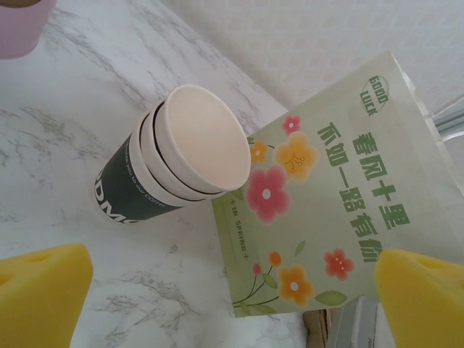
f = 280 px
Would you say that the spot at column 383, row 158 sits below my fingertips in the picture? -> No
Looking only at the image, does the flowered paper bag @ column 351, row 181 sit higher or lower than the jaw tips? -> Higher
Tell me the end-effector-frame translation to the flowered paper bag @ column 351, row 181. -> 108mm right, 64mm down, 158mm forward
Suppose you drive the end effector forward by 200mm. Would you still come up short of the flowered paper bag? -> No
